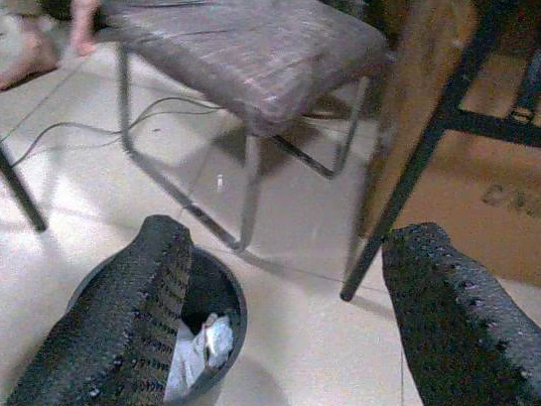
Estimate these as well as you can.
> What distance is the spot at (182, 228) from the camera at? In cm, please.
roughly 9.4cm
> how far is the spot at (150, 144) from the spot at (443, 309) in real life
In cm, please.
roughly 106.8cm
> At what distance from the camera does the spot at (195, 213) appear? In cm, please.
roughly 94.8cm
> Need to know the nearer one: the spot at (25, 241) or the spot at (443, 309).
the spot at (443, 309)
> distance camera the spot at (230, 52)
In cm, please.
roughly 67.3cm
> Which is more close to camera, the spot at (125, 299) or the spot at (150, 144)?
the spot at (125, 299)
> Could you tell me how far apart the spot at (125, 299) and the spot at (230, 52) really are? In cm, please.
roughly 66.3cm
